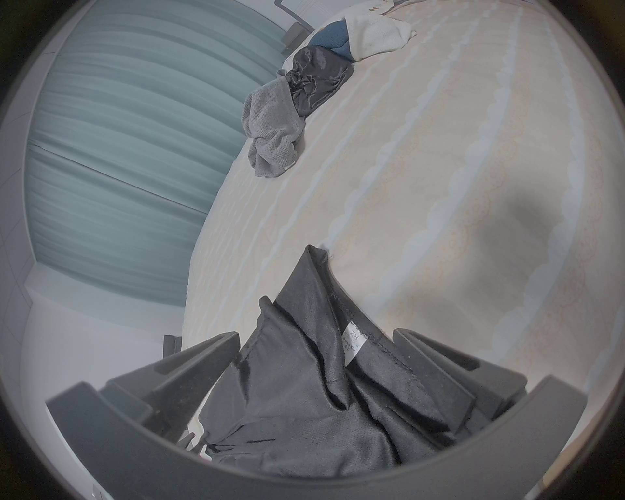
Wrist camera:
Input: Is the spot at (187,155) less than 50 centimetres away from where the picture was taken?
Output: No
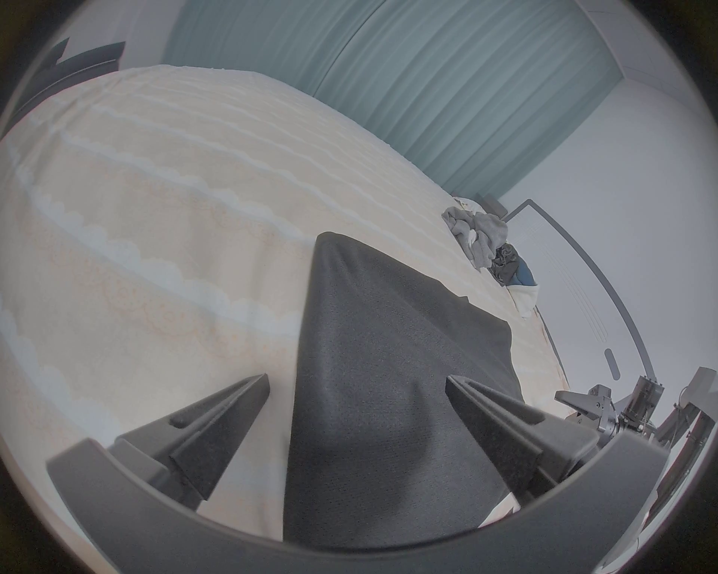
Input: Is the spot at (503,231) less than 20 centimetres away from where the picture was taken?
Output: No
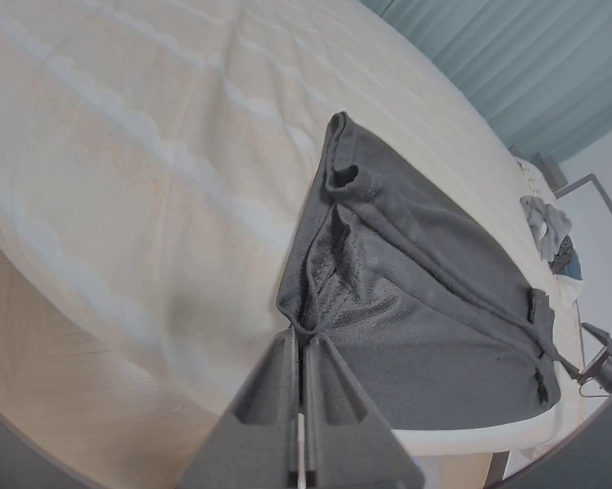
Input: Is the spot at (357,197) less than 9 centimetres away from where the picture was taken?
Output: No
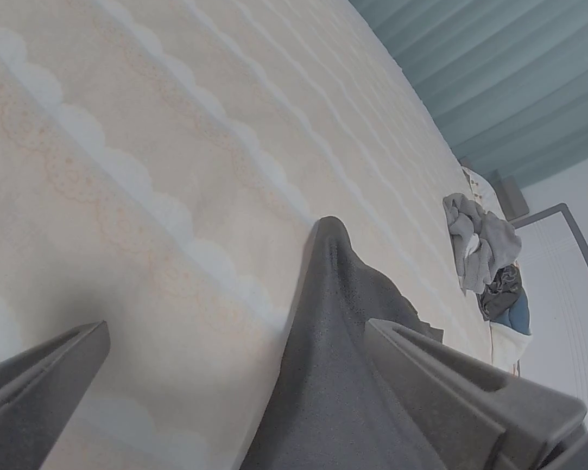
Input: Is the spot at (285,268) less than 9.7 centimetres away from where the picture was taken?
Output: No
